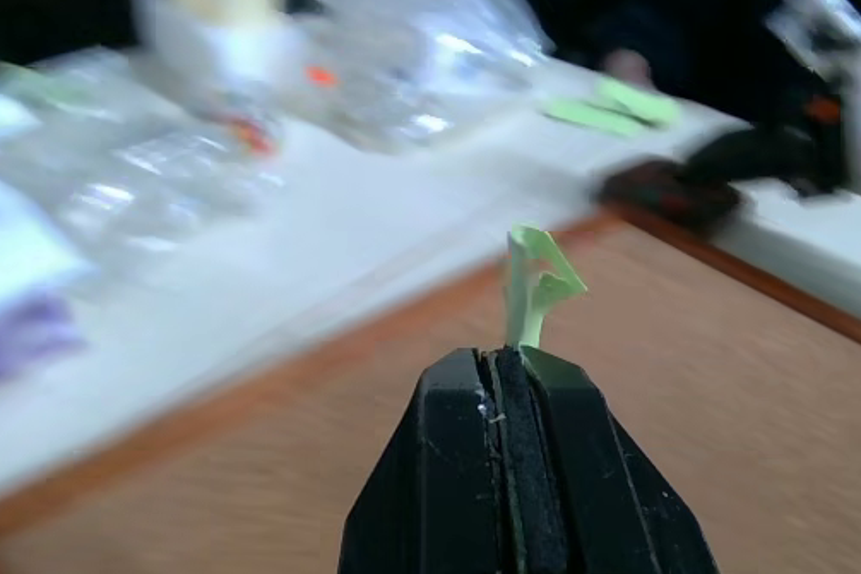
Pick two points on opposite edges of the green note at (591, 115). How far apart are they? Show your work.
Physical size ≈ 8.8 cm
Edges: (546, 104), (644, 129)
Size in pixels = √((644 − 546)² + (129 − 104)²) = 101 px
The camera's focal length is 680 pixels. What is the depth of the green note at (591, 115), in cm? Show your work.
Distance = focal length × physical size ÷ size in pixels = 680 × 8.8 ÷ 101 = 59.2 cm
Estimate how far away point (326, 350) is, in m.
0.308
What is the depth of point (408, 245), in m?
0.398
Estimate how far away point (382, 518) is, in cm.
6.6
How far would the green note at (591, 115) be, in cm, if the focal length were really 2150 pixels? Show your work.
Distance = focal length × physical size ÷ size in pixels = 2150 × 8.8 ÷ 101 = 187.3 cm
